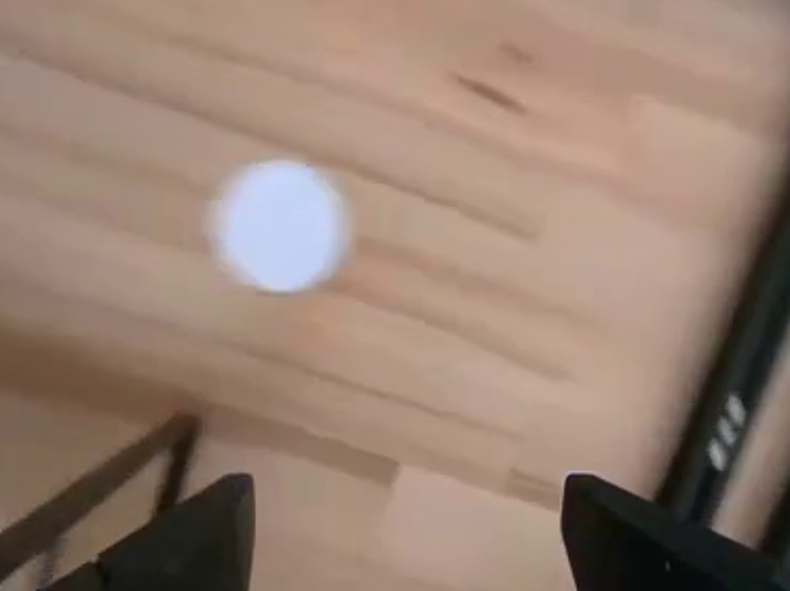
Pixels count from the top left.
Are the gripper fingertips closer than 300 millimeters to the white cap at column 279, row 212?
yes
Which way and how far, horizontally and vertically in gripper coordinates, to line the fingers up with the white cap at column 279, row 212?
35 millimeters to the left, 27 millimeters up
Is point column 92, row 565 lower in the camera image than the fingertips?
yes
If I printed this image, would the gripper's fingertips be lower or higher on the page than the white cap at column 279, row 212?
lower
